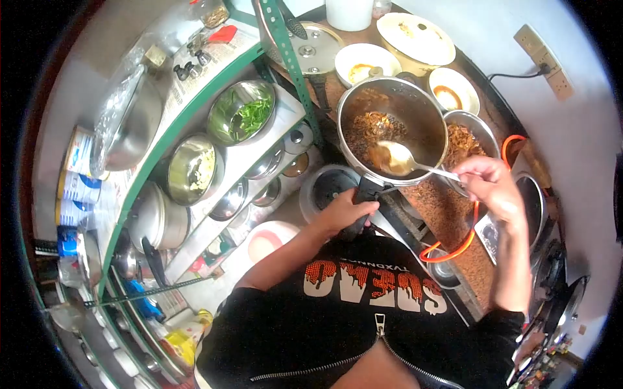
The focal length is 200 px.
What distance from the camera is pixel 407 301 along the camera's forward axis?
228mm

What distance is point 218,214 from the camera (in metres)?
0.87

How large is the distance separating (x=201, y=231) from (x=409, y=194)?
957 millimetres

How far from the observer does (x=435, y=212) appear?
0.53 m

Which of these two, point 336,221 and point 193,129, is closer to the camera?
point 336,221

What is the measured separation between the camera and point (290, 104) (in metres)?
0.67

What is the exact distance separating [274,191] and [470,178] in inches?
40.07

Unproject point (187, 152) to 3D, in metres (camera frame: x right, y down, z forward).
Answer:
(-0.544, -0.179, 0.655)

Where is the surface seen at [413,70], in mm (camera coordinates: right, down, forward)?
(273, -385, 477)

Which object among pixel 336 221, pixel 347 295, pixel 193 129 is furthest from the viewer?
pixel 193 129

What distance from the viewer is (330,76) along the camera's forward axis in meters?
0.56

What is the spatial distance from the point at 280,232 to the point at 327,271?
26.95 inches

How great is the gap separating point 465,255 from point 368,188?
43.9 centimetres

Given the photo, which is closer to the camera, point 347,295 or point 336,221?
point 347,295

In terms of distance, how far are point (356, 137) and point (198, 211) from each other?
0.64 m

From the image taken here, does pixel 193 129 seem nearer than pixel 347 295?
No

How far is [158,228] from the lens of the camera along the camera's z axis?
1.596 feet

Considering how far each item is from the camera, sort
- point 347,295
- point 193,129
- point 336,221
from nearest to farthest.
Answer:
1. point 347,295
2. point 336,221
3. point 193,129

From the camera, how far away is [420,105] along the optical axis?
20.24 inches

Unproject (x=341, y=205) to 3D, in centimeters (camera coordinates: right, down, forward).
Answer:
(3.4, 1.5, 37.1)

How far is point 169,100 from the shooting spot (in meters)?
0.29

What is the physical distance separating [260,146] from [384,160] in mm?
543

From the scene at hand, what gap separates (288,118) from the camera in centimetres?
67.7
